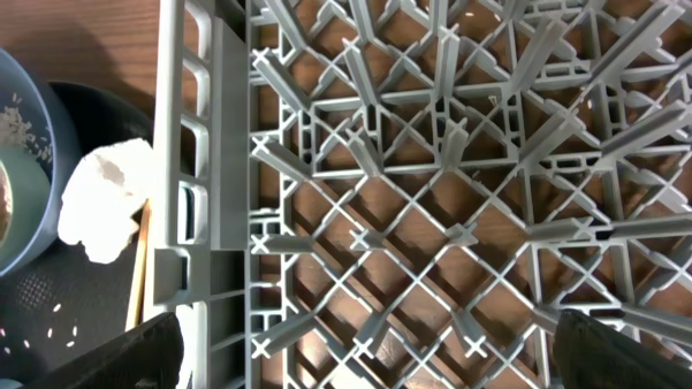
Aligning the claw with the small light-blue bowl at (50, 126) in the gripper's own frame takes 9.1 inches left and 0.5 inches up.
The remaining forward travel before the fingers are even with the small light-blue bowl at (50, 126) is 7.7 inches.
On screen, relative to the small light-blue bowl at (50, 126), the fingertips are lower.
